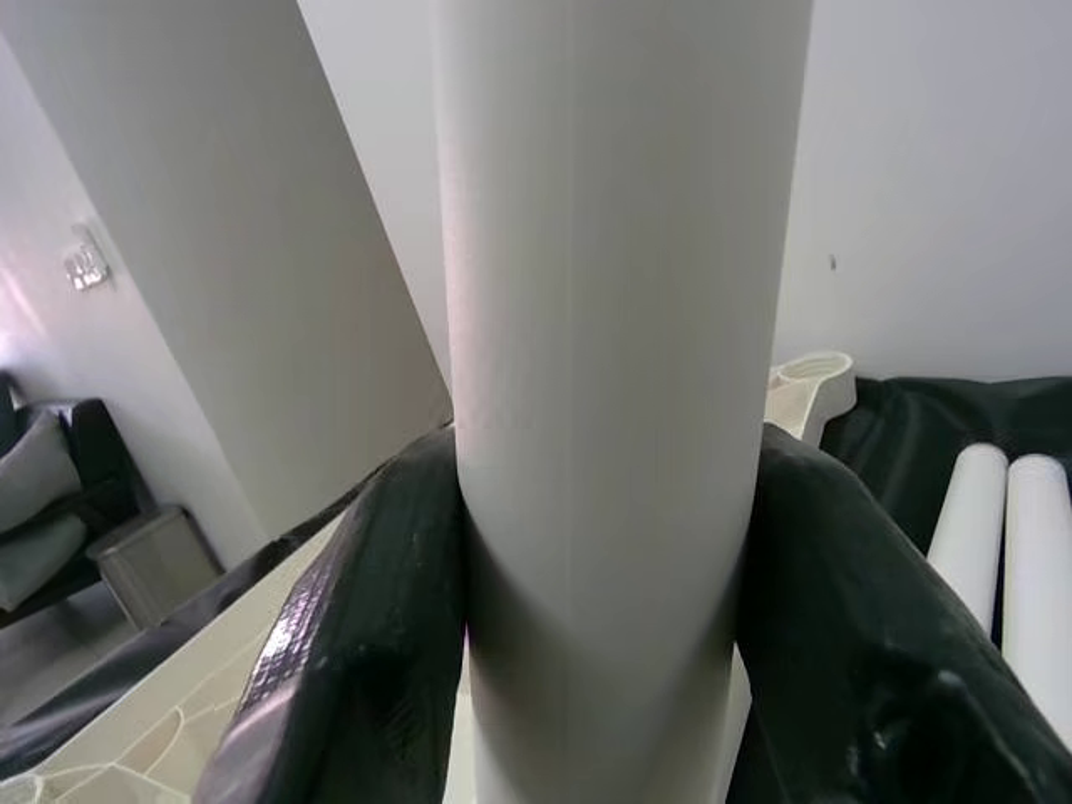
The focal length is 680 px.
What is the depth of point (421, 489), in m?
0.072
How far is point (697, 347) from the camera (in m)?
0.062
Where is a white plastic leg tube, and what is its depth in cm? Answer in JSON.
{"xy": [620, 133], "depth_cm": 5.7}
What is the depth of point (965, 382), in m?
0.470
